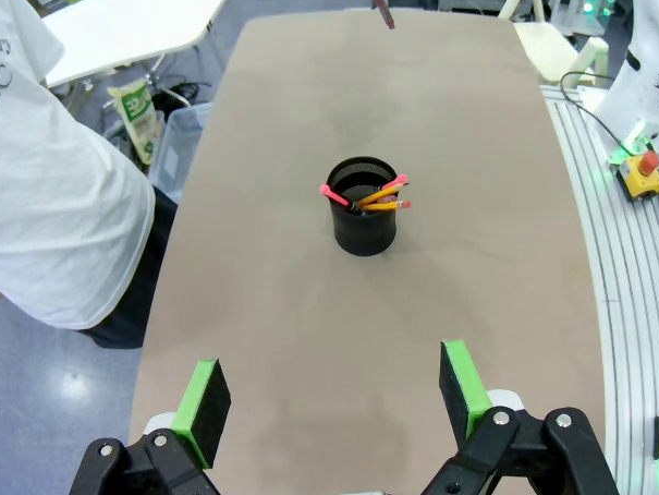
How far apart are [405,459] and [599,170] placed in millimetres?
679

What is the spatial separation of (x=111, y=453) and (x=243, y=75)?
73.1 cm

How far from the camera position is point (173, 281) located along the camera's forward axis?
52.1 cm

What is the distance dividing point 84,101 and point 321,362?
2.937 m

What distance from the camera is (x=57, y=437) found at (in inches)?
52.04

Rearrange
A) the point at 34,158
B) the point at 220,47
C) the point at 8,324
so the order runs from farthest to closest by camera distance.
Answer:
the point at 8,324
the point at 220,47
the point at 34,158

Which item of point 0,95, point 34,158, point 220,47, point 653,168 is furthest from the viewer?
point 220,47

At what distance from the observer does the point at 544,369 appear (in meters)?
0.414

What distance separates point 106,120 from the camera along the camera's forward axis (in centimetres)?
219.2

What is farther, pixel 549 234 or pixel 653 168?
pixel 653 168

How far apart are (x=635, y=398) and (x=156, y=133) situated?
2.070 metres

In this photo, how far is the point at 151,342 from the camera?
0.485 meters

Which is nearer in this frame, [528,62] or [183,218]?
[183,218]

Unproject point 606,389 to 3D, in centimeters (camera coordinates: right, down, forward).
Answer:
(44.8, 22.8, 50.0)

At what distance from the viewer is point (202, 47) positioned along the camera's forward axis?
237.4 centimetres

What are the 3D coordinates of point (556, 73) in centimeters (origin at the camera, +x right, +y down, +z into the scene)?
(62.9, -48.3, 89.9)

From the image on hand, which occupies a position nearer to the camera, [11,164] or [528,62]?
[11,164]

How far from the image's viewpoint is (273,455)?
0.409 meters

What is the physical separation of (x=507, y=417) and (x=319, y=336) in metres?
0.385

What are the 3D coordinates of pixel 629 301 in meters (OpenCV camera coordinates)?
(0.531, 0.094, 0.555)

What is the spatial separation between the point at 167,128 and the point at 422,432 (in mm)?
1865

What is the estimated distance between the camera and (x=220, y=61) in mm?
1186

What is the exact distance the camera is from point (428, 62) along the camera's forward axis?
66.2 centimetres
